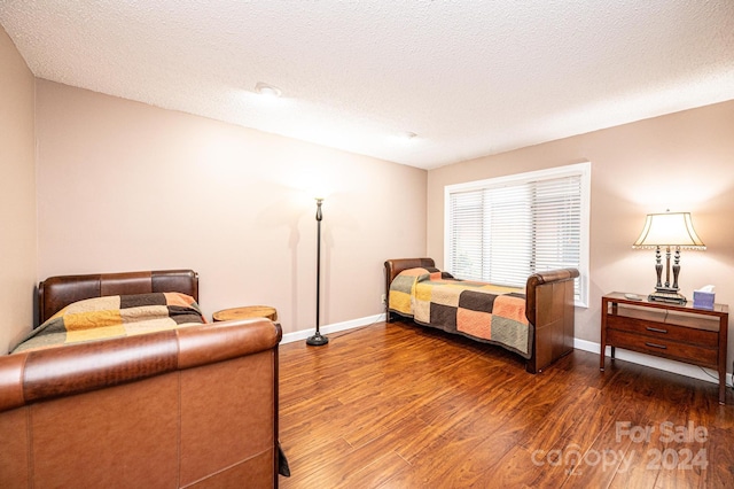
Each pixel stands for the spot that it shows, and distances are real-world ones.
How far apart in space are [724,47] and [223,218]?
3.94 meters

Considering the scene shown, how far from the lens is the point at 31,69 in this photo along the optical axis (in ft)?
6.86

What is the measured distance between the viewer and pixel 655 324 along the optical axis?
2441 mm

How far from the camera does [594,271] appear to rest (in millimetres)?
3154

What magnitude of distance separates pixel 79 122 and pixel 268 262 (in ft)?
6.25

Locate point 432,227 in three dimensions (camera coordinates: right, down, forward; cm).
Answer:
(109, -27, 488)

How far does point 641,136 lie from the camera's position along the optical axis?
2.87m

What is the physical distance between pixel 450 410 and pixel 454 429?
0.69ft

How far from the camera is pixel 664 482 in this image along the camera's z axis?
4.82 ft

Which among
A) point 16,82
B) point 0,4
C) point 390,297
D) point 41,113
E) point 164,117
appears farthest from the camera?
point 390,297

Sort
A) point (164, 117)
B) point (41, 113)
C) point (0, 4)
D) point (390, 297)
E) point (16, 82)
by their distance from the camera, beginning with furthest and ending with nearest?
point (390, 297), point (164, 117), point (41, 113), point (16, 82), point (0, 4)

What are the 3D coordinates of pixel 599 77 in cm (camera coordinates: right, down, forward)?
(168, -121, 214)

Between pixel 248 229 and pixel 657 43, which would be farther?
pixel 248 229

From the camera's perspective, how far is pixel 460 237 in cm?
457

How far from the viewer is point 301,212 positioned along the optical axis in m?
3.52

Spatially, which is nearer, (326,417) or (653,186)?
(326,417)

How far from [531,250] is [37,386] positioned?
4.18m

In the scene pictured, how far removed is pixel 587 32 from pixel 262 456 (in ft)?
8.82

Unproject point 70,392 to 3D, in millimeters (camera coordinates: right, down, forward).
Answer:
(-844, 420, 843)

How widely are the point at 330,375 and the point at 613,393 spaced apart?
225 centimetres

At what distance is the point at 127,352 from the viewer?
3.00 feet

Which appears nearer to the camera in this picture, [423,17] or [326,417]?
[423,17]

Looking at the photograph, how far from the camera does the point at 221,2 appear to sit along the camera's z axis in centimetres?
149
